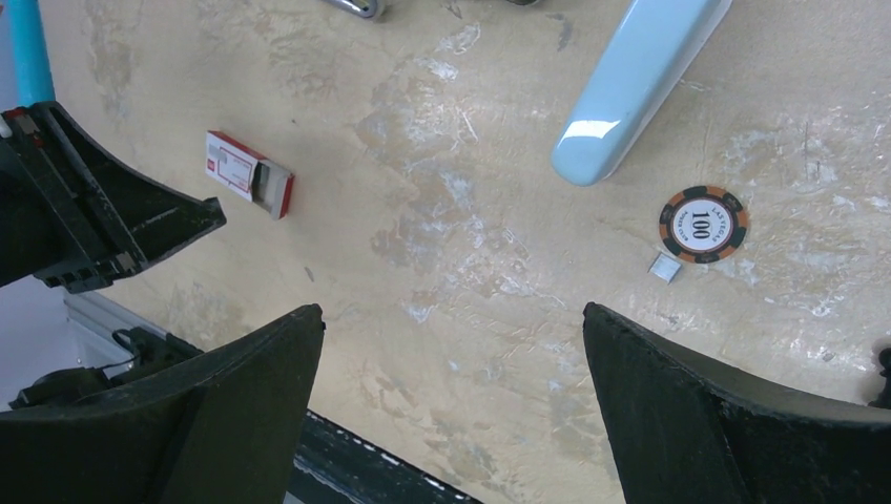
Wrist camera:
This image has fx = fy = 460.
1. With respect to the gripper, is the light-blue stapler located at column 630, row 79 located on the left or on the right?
The answer is right.
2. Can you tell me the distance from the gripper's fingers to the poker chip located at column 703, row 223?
Distance is 6 inches.
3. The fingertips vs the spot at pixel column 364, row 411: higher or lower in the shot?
The fingertips are higher in the shot.
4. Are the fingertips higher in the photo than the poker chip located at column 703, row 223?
No.
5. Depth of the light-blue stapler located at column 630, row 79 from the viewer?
The depth is 8 inches.
